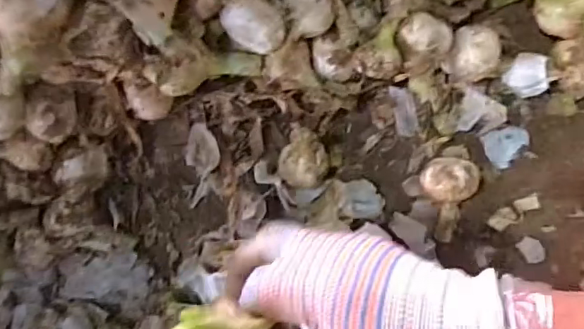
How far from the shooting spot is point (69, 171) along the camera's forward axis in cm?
50.3

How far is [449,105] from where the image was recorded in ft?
1.699

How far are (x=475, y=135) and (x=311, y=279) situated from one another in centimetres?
32.5

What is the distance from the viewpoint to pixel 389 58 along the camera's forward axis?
0.468 meters

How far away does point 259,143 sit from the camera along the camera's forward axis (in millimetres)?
529

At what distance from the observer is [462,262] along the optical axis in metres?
0.526

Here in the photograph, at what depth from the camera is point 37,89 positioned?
17.36 inches

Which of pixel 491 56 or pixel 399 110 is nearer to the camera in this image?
pixel 491 56

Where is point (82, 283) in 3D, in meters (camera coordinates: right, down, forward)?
(-0.218, 0.123, 0.558)

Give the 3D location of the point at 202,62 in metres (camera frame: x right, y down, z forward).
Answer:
(-0.079, -0.090, 0.455)

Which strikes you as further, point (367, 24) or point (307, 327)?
point (367, 24)

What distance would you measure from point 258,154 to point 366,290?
0.305 metres

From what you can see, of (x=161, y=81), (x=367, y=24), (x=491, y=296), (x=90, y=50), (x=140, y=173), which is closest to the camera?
(x=491, y=296)

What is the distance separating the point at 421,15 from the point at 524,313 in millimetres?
310

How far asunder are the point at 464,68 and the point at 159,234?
35.2 centimetres

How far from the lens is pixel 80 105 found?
490 mm

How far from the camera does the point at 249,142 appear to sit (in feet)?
1.743

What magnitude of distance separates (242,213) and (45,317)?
9.45 inches

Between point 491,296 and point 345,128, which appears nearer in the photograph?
point 491,296

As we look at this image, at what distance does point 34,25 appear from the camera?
1.205 ft

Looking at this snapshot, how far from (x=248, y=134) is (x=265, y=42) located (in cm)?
11.2

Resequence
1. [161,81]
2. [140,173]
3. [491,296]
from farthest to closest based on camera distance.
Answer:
[140,173]
[161,81]
[491,296]

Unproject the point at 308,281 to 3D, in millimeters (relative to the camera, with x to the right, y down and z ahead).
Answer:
(8, 55, 250)
